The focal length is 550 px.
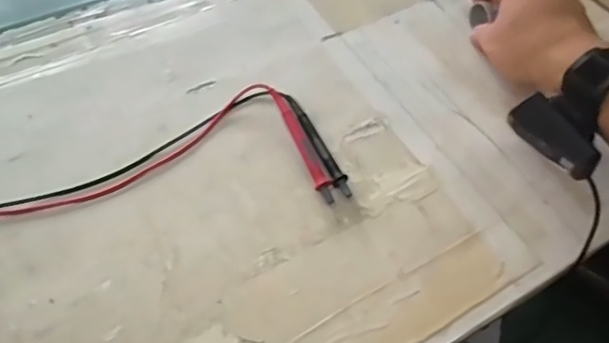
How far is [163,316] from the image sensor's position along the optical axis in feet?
1.24

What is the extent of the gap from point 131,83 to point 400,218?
0.871ft

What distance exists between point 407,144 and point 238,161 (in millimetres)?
144

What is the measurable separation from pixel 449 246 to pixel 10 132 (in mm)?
369

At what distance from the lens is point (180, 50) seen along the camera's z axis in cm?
50.7

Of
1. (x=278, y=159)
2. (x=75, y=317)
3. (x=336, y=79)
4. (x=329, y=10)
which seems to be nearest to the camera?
(x=75, y=317)

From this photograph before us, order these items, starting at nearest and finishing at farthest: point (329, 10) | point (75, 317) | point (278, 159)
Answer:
point (75, 317)
point (278, 159)
point (329, 10)

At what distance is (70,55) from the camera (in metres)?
0.51

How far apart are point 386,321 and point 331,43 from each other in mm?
272

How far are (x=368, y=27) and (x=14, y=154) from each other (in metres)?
0.34

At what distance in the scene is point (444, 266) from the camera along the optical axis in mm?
413

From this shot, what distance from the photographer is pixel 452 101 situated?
1.634 ft

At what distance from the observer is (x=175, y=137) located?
1.533 feet

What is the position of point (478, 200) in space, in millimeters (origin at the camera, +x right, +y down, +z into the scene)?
(140, 23, 442)

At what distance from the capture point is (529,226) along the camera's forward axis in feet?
1.41

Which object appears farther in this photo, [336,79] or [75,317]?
[336,79]

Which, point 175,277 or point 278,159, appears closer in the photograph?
point 175,277

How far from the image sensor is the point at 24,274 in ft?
1.27

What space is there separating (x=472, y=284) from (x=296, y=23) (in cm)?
29.7

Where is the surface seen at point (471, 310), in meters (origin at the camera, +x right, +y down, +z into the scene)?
(0.120, 0.099, 0.397)

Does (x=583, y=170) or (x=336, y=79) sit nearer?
(x=583, y=170)

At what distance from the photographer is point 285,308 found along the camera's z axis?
38.7cm

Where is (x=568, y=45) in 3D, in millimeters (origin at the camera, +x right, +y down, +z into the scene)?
(205, -98, 421)
